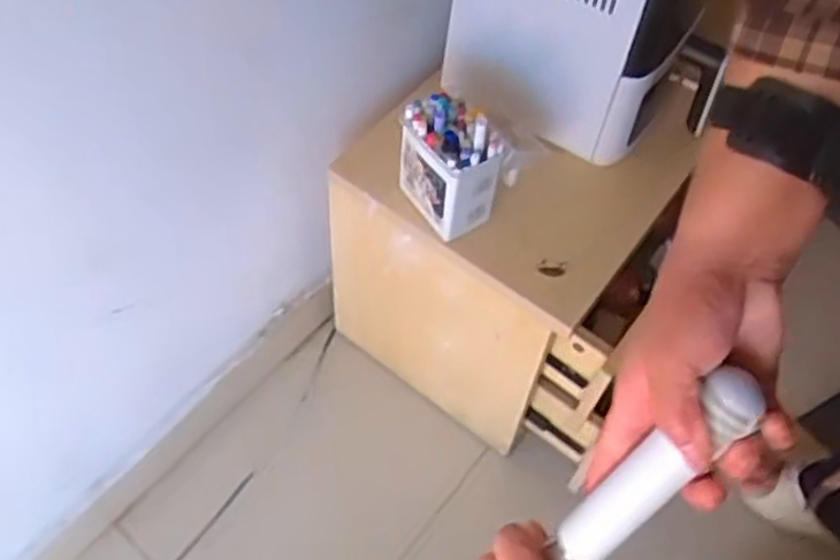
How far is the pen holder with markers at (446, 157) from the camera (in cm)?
91.0
